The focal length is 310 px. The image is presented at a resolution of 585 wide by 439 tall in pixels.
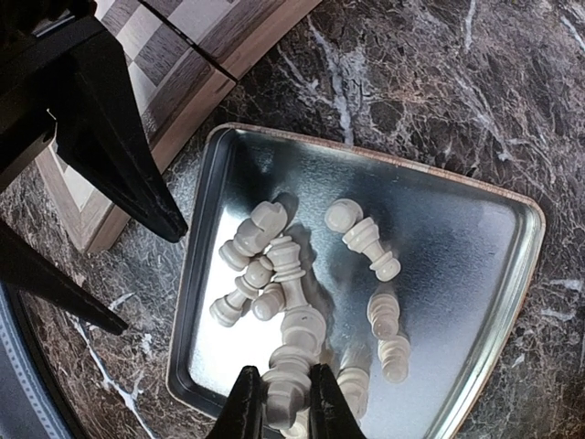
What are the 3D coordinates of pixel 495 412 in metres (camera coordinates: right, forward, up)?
(0.119, 0.125, -0.108)

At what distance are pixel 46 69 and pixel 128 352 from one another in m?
0.20

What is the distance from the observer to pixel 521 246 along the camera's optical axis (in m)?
0.12

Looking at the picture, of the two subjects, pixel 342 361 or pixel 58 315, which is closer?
pixel 342 361

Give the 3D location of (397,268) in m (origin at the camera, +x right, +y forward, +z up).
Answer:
(0.048, 0.126, -0.020)

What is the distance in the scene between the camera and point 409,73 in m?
0.13

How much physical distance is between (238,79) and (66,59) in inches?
3.77

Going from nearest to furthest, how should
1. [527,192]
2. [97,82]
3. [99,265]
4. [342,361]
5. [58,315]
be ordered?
[97,82] → [527,192] → [342,361] → [99,265] → [58,315]

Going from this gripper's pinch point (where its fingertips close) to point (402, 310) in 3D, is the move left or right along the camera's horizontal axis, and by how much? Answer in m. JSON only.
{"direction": "right", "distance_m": 0.057}

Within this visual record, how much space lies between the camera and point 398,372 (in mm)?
117

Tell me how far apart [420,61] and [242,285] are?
0.14 metres

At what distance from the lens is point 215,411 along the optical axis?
6.56 inches

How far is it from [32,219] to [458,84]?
34.4cm

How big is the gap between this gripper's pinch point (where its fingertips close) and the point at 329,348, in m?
0.06

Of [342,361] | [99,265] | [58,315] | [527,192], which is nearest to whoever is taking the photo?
[527,192]

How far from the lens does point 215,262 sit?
0.548 feet

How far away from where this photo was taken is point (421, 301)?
0.14m

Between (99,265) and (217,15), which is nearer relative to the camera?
(217,15)

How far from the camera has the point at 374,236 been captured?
0.13 metres

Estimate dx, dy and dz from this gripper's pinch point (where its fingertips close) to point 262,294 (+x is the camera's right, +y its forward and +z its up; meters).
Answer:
(-0.010, 0.051, 0.017)

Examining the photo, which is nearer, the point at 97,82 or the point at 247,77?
the point at 97,82

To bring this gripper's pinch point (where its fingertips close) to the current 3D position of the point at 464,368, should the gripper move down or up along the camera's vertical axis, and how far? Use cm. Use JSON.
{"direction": "down", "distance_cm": 2.4}

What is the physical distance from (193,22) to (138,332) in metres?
0.20

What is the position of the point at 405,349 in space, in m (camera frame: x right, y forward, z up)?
(0.056, 0.130, -0.060)

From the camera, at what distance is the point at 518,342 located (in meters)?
0.12

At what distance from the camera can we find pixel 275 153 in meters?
0.15

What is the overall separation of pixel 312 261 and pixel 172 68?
0.12 metres
